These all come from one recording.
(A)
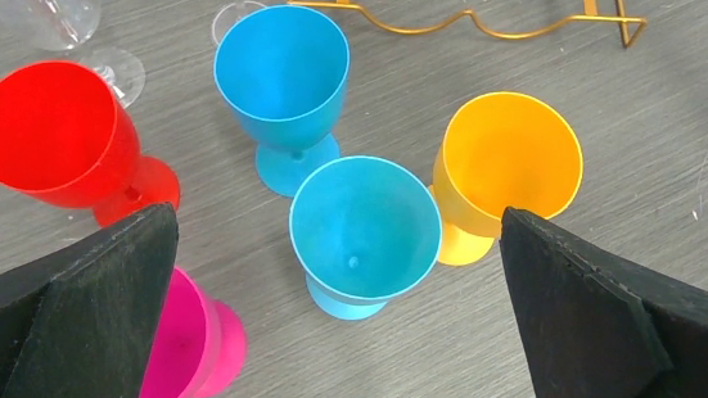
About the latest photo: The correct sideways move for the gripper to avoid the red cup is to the right.
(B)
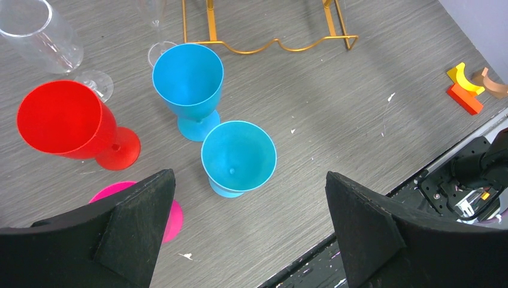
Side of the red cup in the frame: left.
